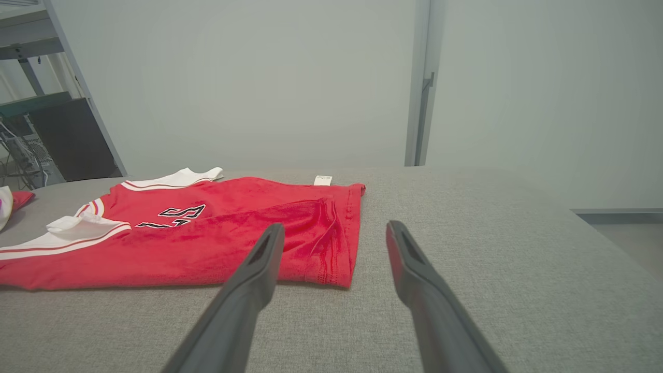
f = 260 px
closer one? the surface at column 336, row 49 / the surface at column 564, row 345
The surface at column 564, row 345
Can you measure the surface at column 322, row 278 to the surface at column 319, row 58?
633 millimetres
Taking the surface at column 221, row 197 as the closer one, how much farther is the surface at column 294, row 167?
459 millimetres
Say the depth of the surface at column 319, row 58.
668 millimetres
